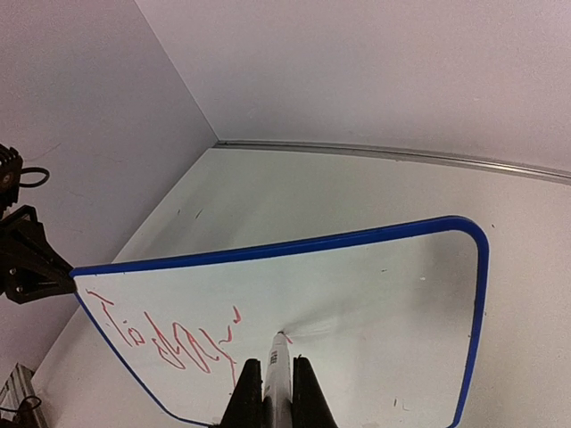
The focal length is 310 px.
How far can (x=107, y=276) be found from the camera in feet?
0.644

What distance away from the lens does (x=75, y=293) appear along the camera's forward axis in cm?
22.2

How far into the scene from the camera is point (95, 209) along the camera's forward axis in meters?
0.571

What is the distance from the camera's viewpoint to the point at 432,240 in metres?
0.126

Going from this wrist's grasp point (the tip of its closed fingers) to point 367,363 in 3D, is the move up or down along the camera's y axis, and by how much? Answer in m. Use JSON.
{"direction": "down", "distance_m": 0.040}

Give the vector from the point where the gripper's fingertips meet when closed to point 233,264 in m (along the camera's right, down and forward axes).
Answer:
(-0.026, -0.026, 0.065)

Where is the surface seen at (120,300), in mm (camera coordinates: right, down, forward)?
(-119, 64, 206)

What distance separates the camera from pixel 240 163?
637 mm

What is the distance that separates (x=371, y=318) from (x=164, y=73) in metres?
0.699

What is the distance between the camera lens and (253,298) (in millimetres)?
167

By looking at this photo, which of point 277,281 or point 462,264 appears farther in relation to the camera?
point 277,281

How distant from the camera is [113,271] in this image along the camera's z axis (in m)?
0.192

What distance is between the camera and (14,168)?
0.183m

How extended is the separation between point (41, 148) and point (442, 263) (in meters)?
0.641

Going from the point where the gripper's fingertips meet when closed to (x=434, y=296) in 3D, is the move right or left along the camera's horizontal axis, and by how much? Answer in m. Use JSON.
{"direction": "right", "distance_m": 0.076}

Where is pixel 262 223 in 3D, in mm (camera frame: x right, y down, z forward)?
(-25, 12, 487)

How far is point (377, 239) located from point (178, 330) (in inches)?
5.99

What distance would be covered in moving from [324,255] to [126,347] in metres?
0.211

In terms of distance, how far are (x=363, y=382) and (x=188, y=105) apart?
713 mm

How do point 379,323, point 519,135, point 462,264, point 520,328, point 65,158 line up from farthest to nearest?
point 65,158 → point 519,135 → point 520,328 → point 379,323 → point 462,264

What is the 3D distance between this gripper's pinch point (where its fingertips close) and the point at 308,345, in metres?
0.087

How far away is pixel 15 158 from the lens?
18.0cm

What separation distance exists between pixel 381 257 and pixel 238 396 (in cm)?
9.1

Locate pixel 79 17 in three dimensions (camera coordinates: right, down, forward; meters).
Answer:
(-0.406, -0.407, 0.447)

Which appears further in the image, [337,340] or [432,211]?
[432,211]

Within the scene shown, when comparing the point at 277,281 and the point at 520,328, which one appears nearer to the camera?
the point at 277,281

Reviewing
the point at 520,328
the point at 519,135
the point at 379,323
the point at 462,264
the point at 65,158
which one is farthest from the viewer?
the point at 65,158
